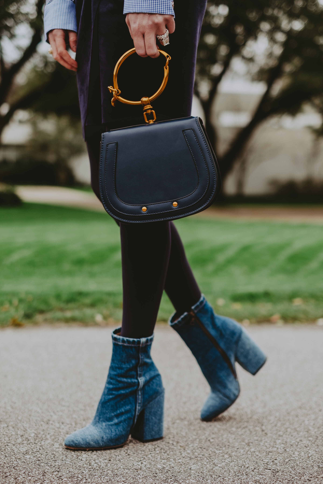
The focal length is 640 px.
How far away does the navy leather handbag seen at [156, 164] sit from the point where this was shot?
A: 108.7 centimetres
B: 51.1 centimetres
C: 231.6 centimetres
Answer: A
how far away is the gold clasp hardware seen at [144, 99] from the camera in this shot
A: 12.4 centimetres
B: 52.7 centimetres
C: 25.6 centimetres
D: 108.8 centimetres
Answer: D
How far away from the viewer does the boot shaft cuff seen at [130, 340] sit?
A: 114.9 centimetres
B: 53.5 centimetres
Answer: A
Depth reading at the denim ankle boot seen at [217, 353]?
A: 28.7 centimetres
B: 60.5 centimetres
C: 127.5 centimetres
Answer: C
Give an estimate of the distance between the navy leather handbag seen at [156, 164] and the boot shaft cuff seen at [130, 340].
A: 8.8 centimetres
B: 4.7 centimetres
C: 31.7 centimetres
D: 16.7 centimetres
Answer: C
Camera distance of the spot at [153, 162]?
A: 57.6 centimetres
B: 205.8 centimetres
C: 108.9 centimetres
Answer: C
